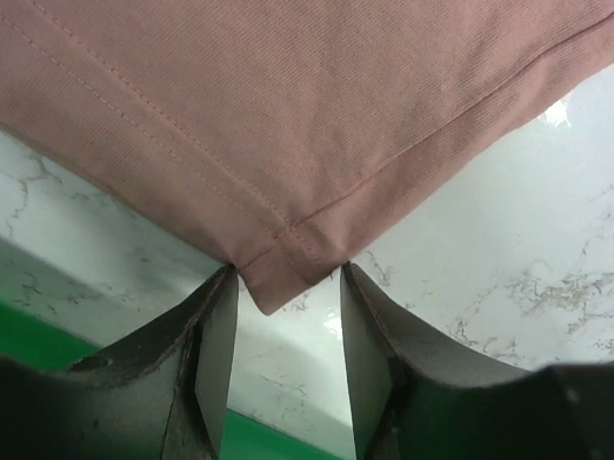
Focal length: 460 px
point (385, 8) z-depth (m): 0.103
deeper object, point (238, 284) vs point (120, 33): point (238, 284)
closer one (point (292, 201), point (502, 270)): point (292, 201)
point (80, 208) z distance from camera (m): 0.125
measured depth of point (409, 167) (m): 0.133
